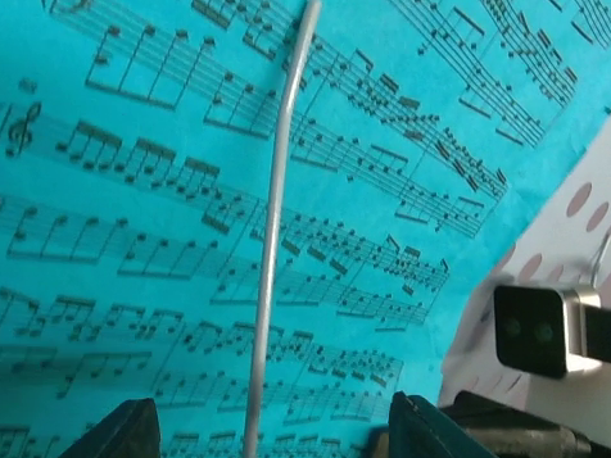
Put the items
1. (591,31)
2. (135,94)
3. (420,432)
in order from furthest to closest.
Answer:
(591,31)
(135,94)
(420,432)

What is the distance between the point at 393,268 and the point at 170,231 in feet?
0.292

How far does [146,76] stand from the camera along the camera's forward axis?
0.097 m

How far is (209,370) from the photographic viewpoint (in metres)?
0.149

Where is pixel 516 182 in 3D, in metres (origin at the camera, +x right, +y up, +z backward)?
(0.079, 0.017, -0.195)

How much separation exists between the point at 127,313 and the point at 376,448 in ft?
0.407

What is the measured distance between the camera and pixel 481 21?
142 mm

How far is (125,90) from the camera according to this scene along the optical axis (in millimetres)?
96

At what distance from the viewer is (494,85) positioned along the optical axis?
160mm

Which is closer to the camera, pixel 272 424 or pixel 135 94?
pixel 135 94

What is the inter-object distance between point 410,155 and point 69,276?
101mm

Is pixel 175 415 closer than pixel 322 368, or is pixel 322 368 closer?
pixel 175 415

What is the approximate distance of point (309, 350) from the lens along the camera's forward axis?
0.562 ft

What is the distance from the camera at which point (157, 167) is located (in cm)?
10.7

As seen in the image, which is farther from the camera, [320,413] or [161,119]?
[320,413]

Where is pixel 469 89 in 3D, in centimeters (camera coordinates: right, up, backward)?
(4.9, 4.2, -15.4)

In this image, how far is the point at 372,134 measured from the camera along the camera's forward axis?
141 millimetres

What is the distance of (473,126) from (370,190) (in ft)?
0.137

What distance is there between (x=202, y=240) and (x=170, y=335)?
3.0 centimetres

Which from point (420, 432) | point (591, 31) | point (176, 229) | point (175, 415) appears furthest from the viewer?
point (591, 31)

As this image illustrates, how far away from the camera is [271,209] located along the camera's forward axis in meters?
0.118

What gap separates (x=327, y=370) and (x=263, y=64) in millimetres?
113

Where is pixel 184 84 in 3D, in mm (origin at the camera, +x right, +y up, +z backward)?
(-25, 30, -102)
